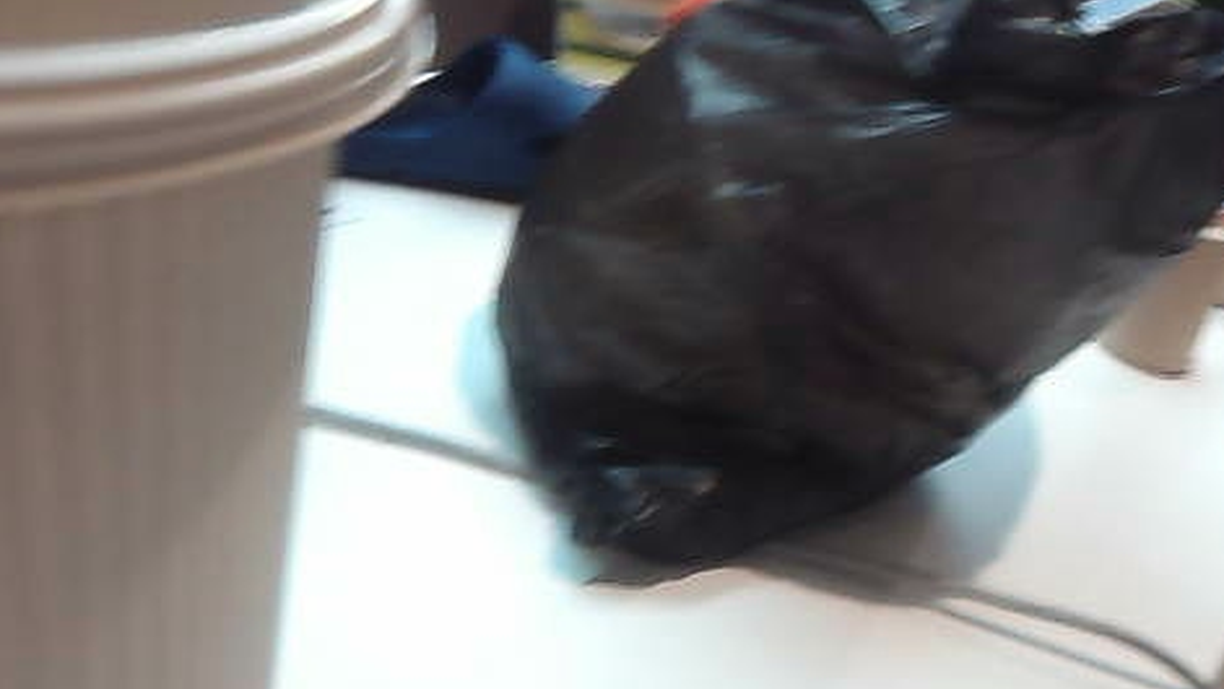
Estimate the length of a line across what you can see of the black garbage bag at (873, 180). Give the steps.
True span ≈ 21.2 cm
Edges: (722, 3), (1037, 372)
Apparent span = √((1037 - 722)² + (372 - 3)²) = 485 px
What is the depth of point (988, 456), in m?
0.676
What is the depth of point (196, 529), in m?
0.233
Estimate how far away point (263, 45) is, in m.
0.178
